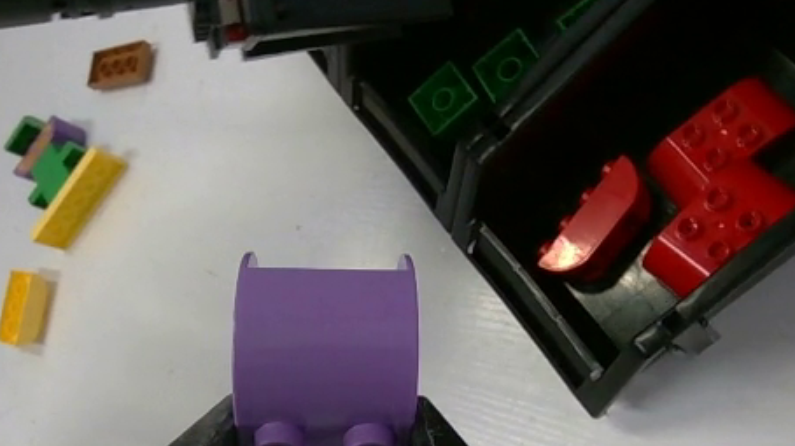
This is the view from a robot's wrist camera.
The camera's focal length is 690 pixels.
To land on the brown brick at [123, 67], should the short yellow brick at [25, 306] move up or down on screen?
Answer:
up
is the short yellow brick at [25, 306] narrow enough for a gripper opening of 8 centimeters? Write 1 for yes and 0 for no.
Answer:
1
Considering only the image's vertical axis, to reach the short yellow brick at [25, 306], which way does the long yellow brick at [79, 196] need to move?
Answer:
down
